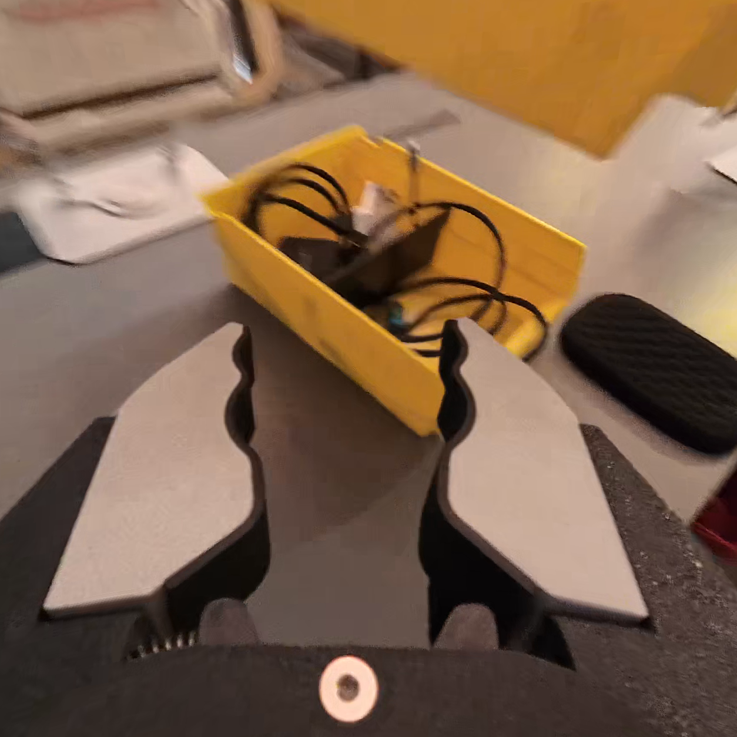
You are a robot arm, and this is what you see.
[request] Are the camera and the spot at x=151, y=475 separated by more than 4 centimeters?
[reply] Yes
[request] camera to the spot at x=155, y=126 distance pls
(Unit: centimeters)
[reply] About 44 centimeters from the camera.
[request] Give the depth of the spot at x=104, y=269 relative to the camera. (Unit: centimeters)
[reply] The camera is 49 centimeters from the spot at x=104, y=269.
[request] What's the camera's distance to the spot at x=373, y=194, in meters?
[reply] Estimated at 0.50 meters.
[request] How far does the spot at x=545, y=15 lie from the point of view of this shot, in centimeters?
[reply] Looks like 13 centimeters.
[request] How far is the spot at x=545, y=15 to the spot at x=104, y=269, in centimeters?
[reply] Roughly 49 centimeters.
